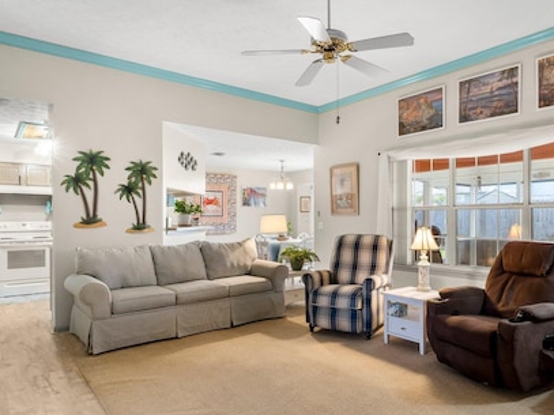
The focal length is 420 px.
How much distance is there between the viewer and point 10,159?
747 centimetres

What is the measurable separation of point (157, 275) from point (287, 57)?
2691mm

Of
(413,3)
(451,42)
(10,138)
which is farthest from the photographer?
(10,138)

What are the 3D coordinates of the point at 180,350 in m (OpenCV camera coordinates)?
(-0.83, 1.26, 3.75)

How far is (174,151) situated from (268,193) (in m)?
5.31

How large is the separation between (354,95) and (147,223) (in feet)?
10.4

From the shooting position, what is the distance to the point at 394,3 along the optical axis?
132 inches

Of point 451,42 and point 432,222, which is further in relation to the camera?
point 432,222

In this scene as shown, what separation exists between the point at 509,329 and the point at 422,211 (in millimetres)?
2678

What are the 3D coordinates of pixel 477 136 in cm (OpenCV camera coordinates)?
(215, -76, 430)

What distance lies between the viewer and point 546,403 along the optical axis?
238 centimetres

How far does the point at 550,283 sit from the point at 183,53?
4.05m

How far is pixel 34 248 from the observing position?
23.3 ft

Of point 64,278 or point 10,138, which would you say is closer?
point 64,278

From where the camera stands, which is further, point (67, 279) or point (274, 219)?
point (274, 219)

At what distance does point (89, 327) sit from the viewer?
3.78 meters

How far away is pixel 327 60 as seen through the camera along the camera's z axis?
3.19m

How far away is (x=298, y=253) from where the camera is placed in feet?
17.2

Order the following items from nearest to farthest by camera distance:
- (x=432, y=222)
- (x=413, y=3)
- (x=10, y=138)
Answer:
(x=413, y=3)
(x=432, y=222)
(x=10, y=138)

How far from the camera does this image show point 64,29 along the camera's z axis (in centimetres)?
414

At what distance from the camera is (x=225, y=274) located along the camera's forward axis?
4912mm

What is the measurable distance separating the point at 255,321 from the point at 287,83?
2968 mm

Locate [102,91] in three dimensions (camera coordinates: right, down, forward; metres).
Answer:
(-1.82, -1.22, 4.80)
